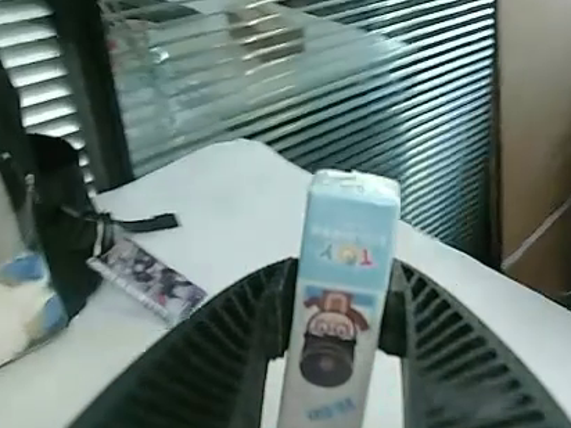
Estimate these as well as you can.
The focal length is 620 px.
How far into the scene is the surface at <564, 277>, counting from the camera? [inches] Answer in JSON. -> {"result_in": 62.2}
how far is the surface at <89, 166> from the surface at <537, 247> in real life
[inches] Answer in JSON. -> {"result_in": 40.7}
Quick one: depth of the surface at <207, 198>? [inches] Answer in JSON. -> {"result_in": 29.4}
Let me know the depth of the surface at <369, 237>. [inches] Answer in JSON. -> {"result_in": 5.0}
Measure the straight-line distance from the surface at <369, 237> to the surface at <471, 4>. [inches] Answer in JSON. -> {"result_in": 43.7}
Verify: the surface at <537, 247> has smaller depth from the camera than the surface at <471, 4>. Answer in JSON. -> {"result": false}
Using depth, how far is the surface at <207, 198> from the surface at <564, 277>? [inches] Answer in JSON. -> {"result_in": 46.6}
